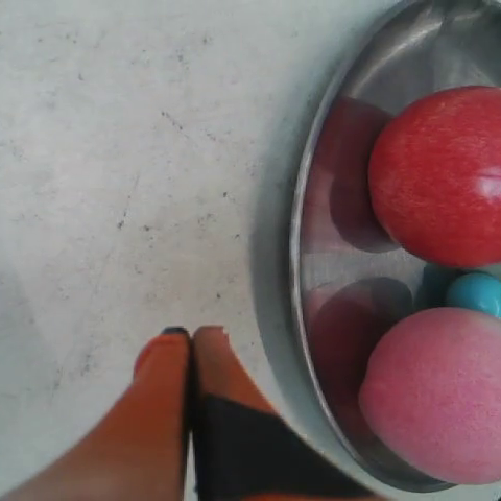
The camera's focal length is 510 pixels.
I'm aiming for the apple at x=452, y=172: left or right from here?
The apple at x=452, y=172? right.
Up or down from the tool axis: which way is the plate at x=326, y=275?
It's down in the gripper's frame.
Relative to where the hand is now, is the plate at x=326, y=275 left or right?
Right, that's it.
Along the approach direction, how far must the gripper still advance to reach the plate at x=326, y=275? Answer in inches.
Something like 4.8 inches.
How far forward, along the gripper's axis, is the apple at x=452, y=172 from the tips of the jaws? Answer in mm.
The apple at x=452, y=172 is 104 millimetres ahead.
